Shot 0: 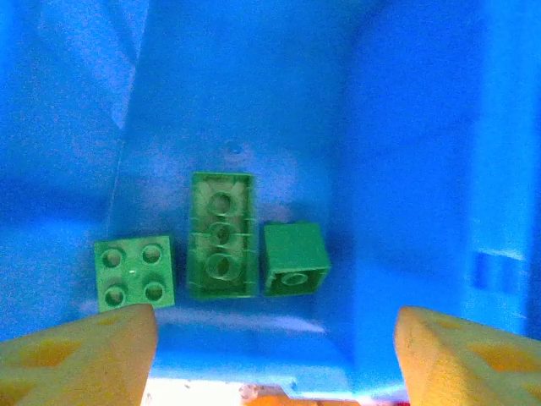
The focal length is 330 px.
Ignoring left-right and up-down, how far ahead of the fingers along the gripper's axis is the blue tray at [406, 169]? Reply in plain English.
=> The remaining forward travel before the fingers are even with the blue tray at [406, 169] is 6.2cm.
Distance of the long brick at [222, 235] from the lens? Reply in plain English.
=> The long brick at [222, 235] lies at roughly 16.7cm from the camera.
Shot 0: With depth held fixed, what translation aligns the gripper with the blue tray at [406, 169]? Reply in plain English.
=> The gripper is lined up with the blue tray at [406, 169] once it moves 5.4cm to the right and 2.3cm up.
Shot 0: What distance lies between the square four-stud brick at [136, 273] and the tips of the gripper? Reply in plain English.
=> The distance from the fingertips to the square four-stud brick at [136, 273] is 7.8cm.
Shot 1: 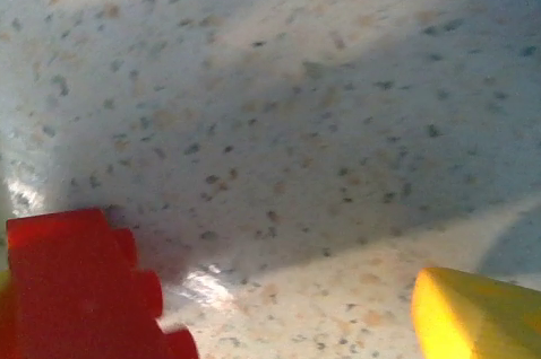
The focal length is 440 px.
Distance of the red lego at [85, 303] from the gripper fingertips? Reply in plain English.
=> Straight-line range from the fingertips to the red lego at [85, 303]: 3.2cm.
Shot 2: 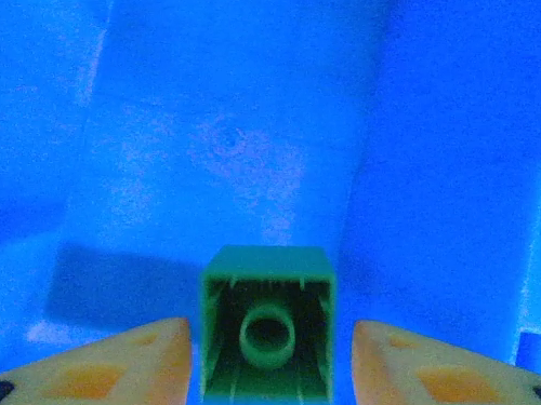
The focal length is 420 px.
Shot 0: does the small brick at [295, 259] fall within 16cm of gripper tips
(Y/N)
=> Y
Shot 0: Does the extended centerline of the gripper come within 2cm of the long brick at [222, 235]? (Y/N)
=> N
